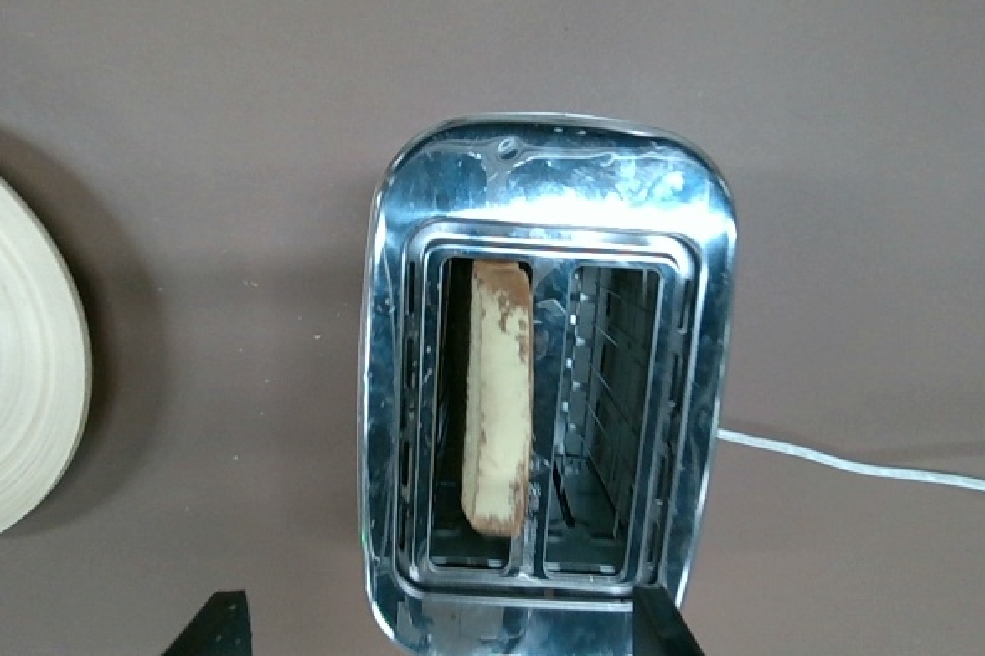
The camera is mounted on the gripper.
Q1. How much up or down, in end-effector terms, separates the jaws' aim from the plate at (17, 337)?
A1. up by 47 mm

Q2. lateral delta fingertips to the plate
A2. left by 295 mm

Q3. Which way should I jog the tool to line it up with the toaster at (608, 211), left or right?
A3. right

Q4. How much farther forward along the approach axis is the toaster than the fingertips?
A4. 101 mm

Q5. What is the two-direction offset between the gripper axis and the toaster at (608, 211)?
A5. right by 60 mm, up by 108 mm

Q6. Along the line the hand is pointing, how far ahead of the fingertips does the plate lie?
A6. 270 mm

